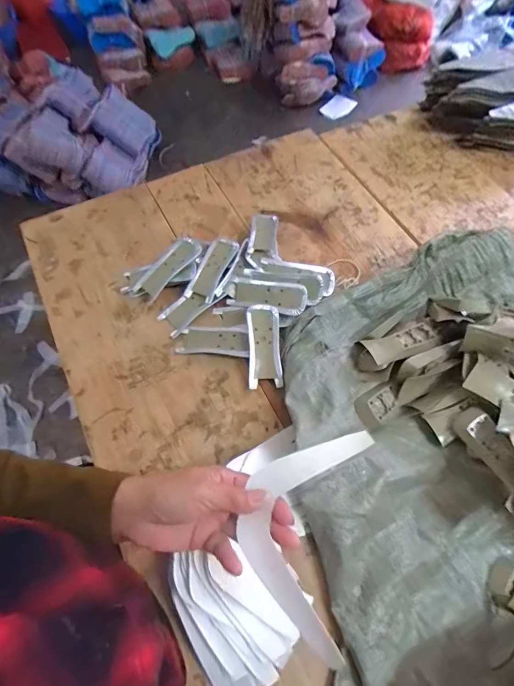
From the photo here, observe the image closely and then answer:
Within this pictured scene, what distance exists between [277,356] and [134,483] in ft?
0.855

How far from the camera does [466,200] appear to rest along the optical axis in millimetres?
693

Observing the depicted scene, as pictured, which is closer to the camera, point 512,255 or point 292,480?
point 292,480

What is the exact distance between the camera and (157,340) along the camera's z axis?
52.6 centimetres

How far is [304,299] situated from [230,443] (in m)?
0.234

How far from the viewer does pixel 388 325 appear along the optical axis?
1.655 ft

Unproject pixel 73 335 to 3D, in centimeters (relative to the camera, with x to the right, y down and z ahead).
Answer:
(-26.9, -1.1, 52.4)

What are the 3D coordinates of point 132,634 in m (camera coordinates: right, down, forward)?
(-0.087, 0.204, 0.250)

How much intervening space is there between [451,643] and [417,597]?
4.9 centimetres

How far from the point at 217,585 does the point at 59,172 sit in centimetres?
157.7

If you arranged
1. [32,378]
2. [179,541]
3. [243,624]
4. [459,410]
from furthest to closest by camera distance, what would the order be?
[32,378]
[459,410]
[243,624]
[179,541]

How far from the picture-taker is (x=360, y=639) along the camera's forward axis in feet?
1.182

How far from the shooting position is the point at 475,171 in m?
0.735

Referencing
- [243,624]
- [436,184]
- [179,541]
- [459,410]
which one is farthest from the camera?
[436,184]

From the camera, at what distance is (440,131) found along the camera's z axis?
78.3 centimetres

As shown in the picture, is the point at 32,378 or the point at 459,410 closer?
the point at 459,410

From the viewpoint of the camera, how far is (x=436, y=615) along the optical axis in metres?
0.386

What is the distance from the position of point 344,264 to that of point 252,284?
0.172 meters

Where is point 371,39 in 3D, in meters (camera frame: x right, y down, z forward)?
(0.664, -1.767, 2.083)

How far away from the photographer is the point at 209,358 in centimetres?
51.3

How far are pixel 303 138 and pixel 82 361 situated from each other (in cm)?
62.9

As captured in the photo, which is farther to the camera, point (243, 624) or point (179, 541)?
point (243, 624)

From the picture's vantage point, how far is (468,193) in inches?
27.65
